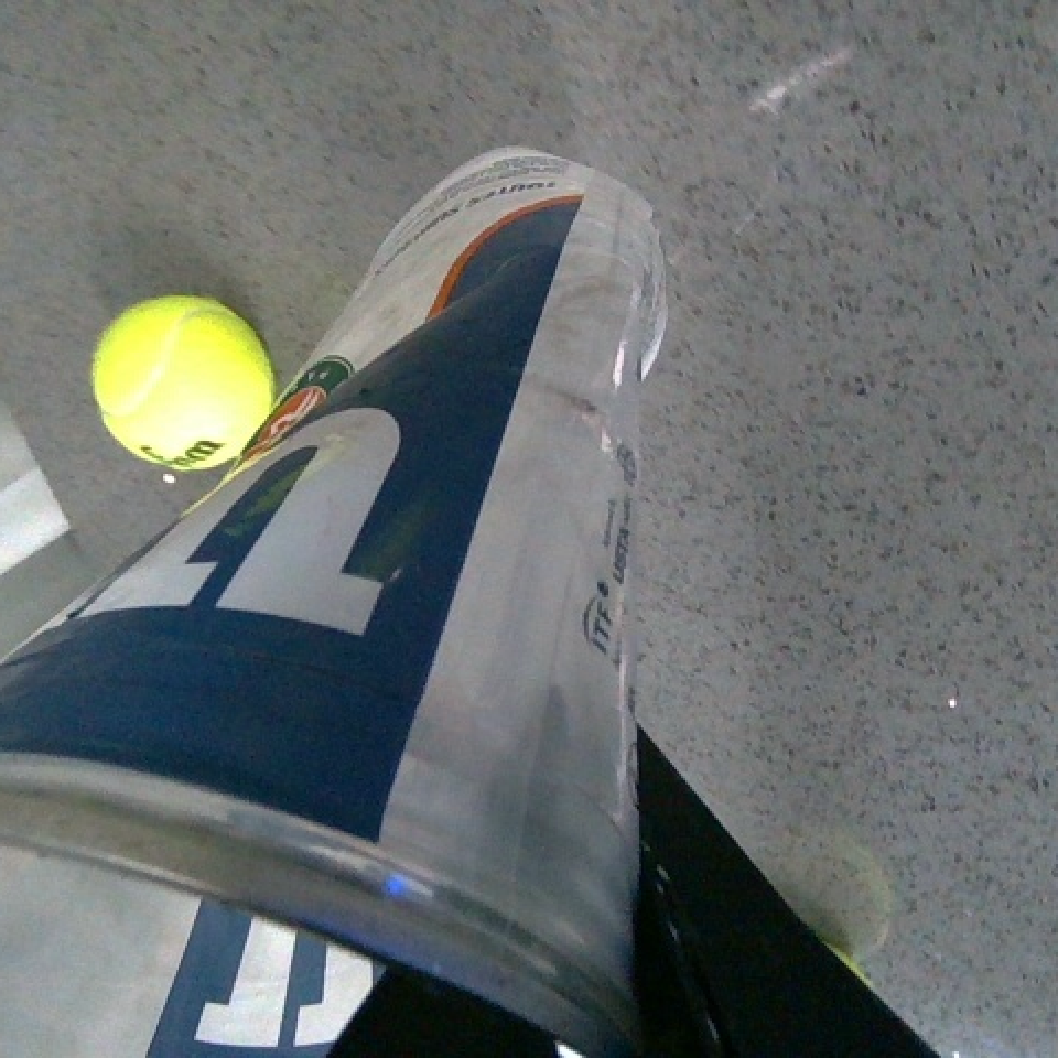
Query: narrower than 50 millimeters, the ball near (181, 369)? Return a boolean.
Result: False
Query: Depth to the ball near (181, 369), please.
Result: 318 millimeters
